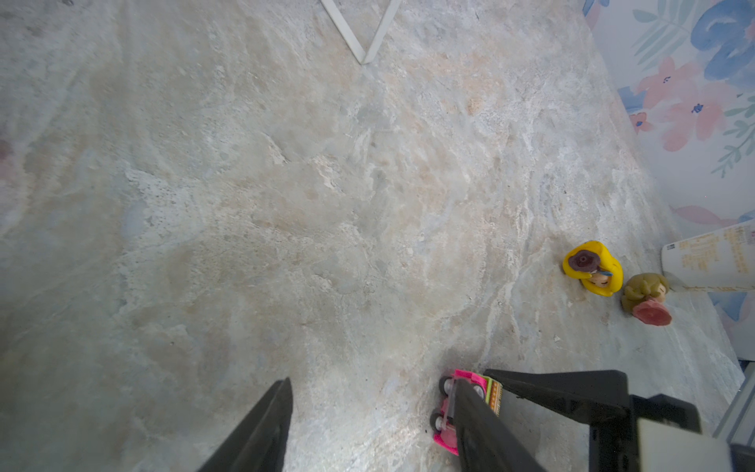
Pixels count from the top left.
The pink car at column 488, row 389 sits 124 mm from the gripper's fingertips.
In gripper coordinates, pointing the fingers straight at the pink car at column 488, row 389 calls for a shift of 81 mm to the right and 76 mm down.
